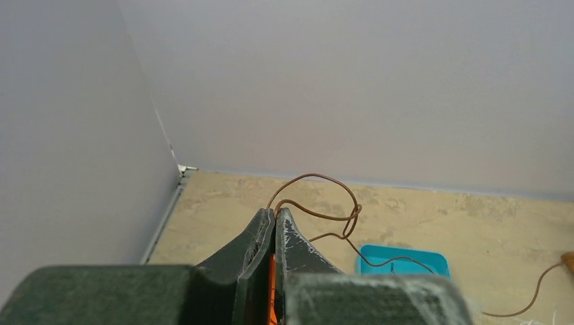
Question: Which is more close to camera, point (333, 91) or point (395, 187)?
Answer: point (333, 91)

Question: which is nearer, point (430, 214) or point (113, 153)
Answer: point (113, 153)

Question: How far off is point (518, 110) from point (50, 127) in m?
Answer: 0.882 m

